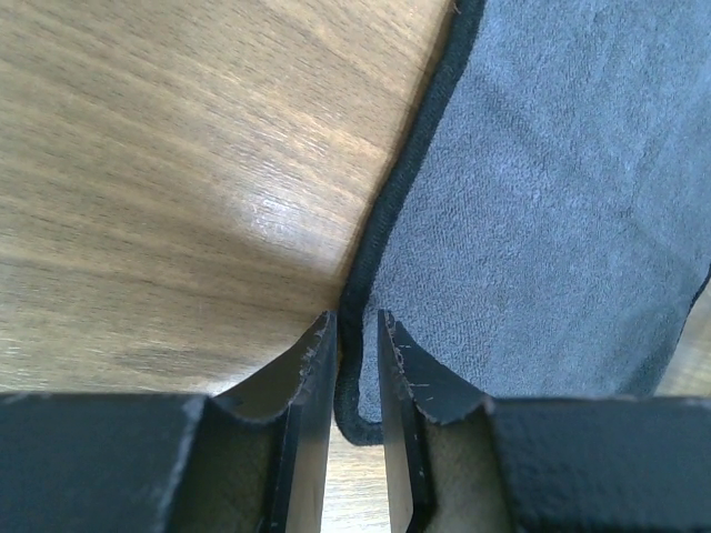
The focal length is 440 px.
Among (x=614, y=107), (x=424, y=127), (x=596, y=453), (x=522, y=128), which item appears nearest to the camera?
(x=596, y=453)

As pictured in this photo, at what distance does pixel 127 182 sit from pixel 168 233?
0.016 metres

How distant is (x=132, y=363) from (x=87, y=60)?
78mm

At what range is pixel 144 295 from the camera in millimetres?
118

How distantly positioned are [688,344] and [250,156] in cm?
36.8

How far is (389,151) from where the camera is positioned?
0.482 feet

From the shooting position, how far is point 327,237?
0.143 metres

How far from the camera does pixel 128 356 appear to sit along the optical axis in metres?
0.120

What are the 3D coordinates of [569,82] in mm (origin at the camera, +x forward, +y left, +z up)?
(175, -85, 72)

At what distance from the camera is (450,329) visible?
0.179 meters

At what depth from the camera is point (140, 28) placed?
0.101 metres

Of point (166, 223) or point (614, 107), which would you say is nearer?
point (166, 223)

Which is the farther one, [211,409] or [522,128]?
[522,128]

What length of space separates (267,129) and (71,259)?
0.198ft

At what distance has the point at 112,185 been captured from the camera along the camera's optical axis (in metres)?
0.107

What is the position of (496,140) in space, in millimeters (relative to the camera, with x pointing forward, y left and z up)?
(165, -52, 46)

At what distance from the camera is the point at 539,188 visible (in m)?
0.183
